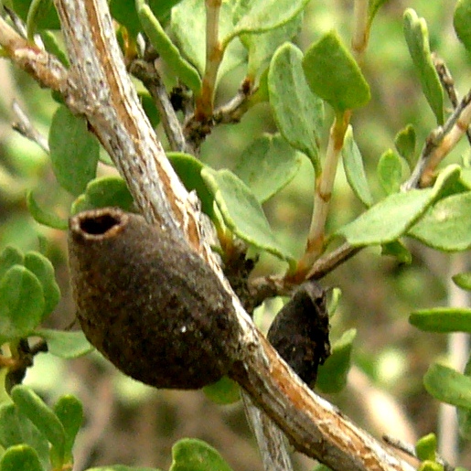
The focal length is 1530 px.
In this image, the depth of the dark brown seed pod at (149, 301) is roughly 0.168 m.
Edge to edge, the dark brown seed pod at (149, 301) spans 0.015 m.
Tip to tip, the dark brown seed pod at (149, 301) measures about 0.024 m.
